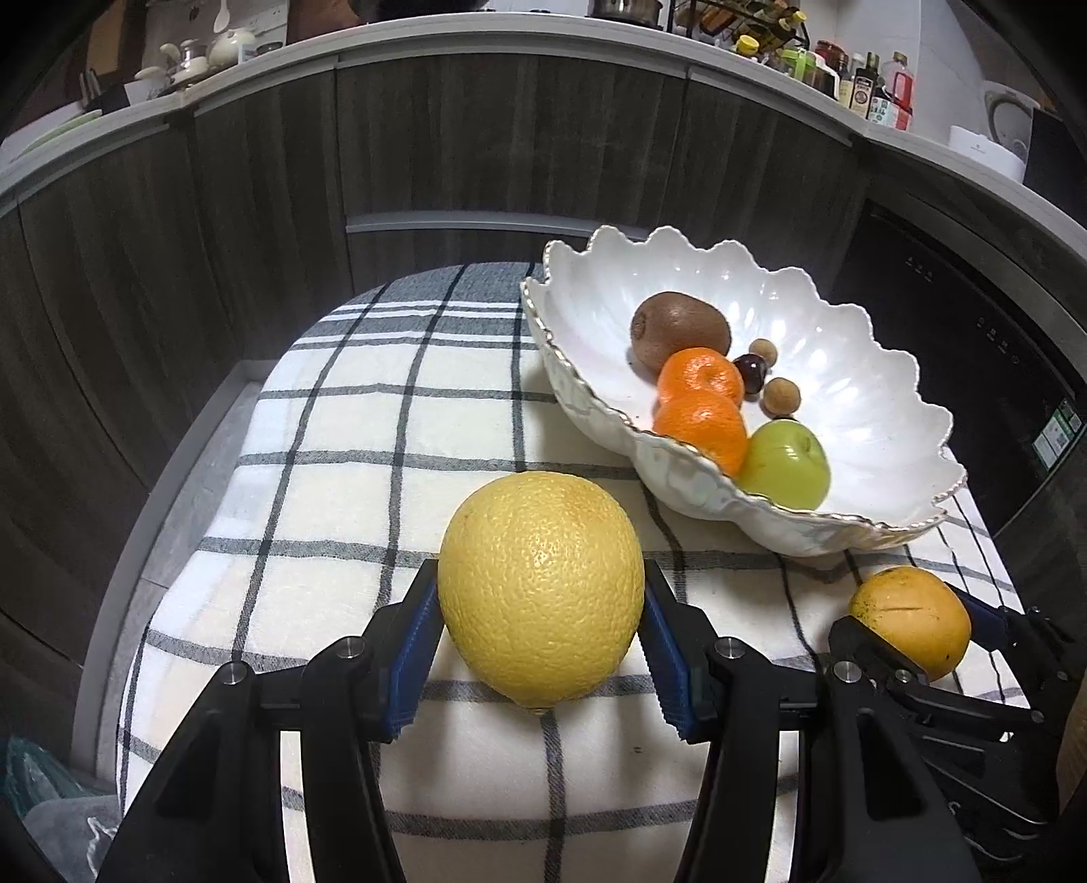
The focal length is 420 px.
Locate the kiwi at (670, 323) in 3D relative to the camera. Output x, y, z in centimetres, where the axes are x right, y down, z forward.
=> (7.5, -7.9, 22.0)
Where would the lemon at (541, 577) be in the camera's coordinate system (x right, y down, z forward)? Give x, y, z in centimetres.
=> (0.1, 2.5, 8.8)
